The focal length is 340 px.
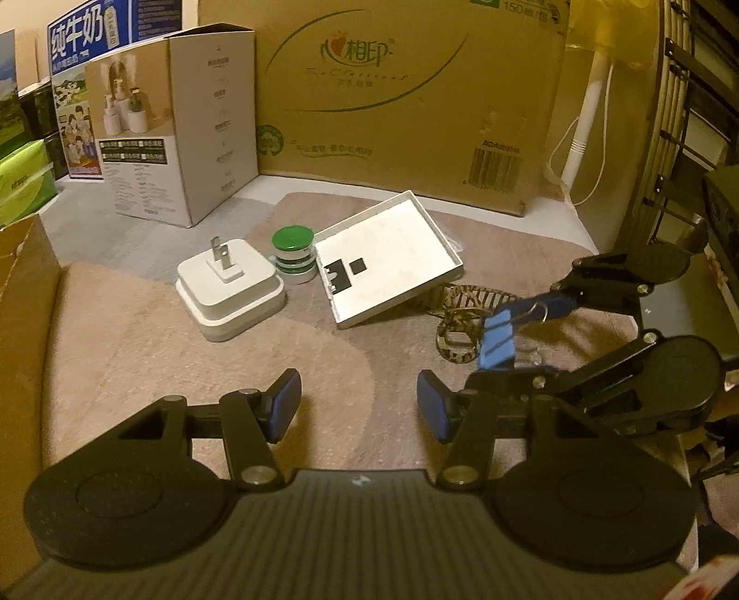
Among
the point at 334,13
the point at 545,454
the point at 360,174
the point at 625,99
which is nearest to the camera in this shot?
the point at 545,454

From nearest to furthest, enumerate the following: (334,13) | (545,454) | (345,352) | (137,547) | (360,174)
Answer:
(137,547) < (545,454) < (345,352) < (334,13) < (360,174)

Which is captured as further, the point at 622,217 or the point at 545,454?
the point at 622,217

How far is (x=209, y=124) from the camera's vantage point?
27.0 centimetres

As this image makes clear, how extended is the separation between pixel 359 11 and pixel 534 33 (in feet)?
0.551

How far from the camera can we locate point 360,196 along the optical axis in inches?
14.04

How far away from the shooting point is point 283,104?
0.328 metres

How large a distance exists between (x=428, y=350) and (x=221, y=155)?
0.265 meters

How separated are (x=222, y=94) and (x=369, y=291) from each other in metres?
0.237

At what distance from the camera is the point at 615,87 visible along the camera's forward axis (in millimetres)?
610

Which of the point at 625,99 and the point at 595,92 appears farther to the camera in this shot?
the point at 625,99

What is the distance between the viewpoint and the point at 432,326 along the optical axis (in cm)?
22.6

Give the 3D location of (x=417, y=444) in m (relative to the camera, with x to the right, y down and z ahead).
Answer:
(0.029, 0.078, 0.163)

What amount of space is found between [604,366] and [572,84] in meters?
0.798

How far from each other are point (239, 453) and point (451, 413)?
64mm

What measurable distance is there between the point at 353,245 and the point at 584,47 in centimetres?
74.0

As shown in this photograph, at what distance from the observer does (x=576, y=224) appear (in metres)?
0.367

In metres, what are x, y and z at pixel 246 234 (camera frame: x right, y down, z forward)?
(-0.100, -0.051, 0.290)

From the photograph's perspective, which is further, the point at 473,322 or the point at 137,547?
the point at 473,322

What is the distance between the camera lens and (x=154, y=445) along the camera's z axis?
62mm

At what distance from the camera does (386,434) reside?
0.167m

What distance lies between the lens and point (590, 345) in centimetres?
22.0

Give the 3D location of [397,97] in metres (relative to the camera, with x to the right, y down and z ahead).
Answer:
(0.036, -0.193, 0.301)
